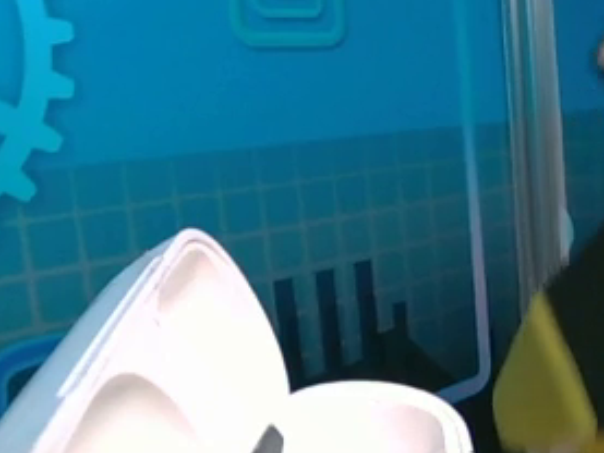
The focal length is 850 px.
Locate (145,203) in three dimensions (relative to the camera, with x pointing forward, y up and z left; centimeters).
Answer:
(60.5, 1.6, 10.9)

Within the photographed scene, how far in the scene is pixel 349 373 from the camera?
28.48 inches

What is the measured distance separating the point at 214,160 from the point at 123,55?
0.100m

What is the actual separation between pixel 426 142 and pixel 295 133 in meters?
0.151

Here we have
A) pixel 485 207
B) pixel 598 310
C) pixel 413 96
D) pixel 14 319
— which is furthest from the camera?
pixel 485 207

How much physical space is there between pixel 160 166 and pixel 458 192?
1.038 feet

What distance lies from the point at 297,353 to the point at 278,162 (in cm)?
15.5

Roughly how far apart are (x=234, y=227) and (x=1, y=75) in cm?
19.8

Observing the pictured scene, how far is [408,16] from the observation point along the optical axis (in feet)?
2.506

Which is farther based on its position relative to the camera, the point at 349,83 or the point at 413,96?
the point at 413,96

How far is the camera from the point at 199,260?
0.284 ft

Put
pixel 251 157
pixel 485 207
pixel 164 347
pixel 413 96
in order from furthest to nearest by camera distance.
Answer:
pixel 485 207
pixel 413 96
pixel 251 157
pixel 164 347

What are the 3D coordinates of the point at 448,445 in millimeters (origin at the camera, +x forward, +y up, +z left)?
(81, -21, -14)

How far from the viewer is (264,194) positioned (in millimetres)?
669

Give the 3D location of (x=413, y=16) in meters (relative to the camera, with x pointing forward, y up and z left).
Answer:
(0.766, 0.188, -0.100)

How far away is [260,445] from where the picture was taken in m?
0.082

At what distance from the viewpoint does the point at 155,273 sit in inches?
3.11

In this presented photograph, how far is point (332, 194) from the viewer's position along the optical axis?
71.1 cm

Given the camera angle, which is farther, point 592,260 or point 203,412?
point 592,260

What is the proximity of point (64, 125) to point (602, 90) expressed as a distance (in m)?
0.497

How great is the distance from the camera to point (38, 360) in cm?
55.6

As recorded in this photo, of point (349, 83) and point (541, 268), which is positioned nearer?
point (349, 83)

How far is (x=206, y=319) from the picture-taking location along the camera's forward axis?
87 millimetres
